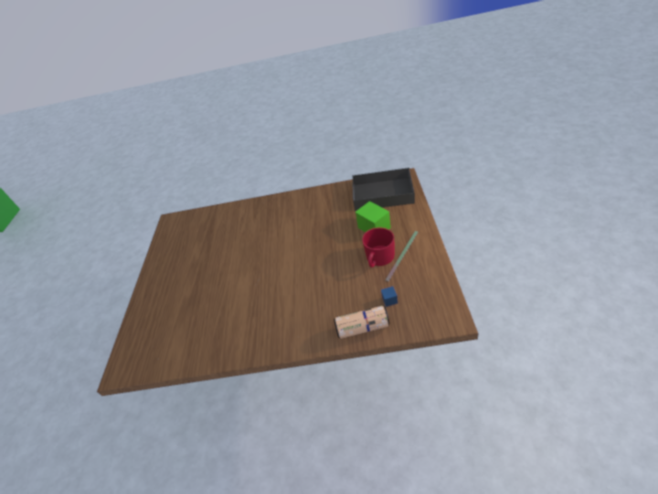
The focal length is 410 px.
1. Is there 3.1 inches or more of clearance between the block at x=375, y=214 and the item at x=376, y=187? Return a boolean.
False
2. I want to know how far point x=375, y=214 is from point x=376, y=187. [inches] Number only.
9.1
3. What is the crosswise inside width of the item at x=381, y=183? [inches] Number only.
5.6
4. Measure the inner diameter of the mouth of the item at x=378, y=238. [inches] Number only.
3.4
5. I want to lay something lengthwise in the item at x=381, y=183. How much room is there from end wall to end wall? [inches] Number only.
7.8
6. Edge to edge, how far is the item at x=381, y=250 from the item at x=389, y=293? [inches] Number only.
3.5
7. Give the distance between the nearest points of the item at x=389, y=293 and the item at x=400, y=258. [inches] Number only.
1.8
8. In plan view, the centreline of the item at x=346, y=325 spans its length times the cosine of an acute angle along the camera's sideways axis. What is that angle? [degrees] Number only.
10
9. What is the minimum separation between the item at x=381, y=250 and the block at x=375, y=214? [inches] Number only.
1.1
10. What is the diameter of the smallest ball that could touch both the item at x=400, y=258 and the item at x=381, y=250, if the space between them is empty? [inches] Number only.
0.5
